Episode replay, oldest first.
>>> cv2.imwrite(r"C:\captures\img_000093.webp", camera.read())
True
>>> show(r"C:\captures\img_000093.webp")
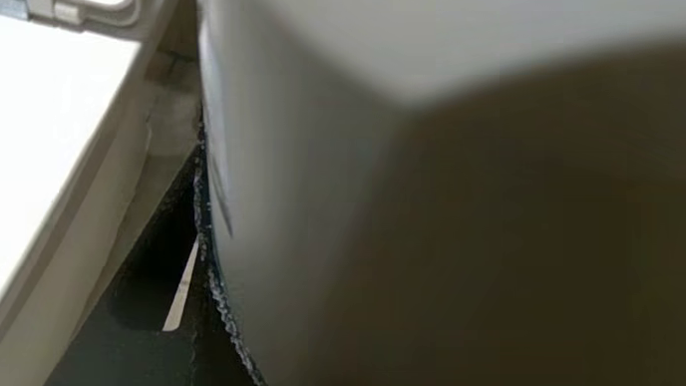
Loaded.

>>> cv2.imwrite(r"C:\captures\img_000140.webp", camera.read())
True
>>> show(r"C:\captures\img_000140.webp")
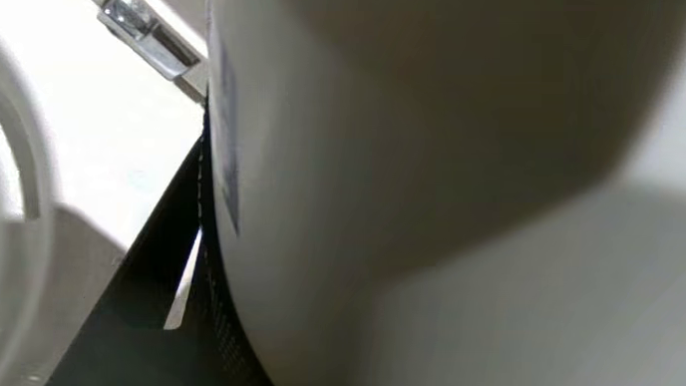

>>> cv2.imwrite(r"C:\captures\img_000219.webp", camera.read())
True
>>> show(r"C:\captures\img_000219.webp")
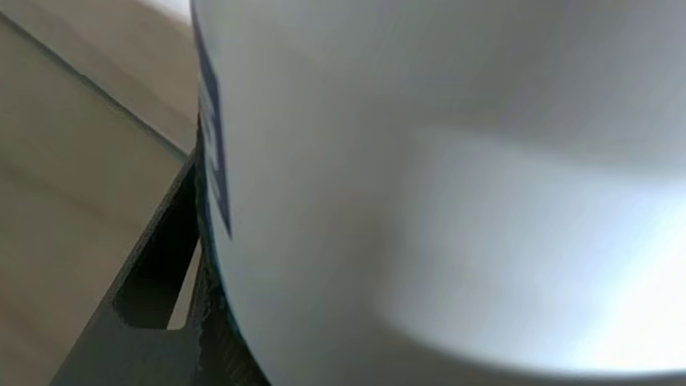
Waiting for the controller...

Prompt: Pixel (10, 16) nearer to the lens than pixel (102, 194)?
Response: Yes

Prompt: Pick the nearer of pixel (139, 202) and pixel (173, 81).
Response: Pixel (173, 81)

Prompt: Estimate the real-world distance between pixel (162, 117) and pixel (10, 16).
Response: Approximately 0.188 metres

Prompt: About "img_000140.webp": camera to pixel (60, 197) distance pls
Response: Approximately 0.334 metres

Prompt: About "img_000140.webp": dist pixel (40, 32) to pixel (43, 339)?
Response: Approximately 0.162 metres

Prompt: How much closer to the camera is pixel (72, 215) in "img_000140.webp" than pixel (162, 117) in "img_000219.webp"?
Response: 0.353 metres

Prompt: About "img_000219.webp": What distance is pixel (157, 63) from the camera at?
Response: Approximately 0.645 metres

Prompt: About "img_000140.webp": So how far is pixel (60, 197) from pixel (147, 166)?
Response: Approximately 0.052 metres

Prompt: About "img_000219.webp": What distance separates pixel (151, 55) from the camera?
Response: Approximately 0.640 metres

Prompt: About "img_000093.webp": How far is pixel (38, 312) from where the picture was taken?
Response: Approximately 0.486 metres

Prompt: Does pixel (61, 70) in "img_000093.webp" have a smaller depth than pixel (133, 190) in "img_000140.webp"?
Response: No

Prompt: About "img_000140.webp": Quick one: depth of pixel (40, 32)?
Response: Approximately 0.334 metres

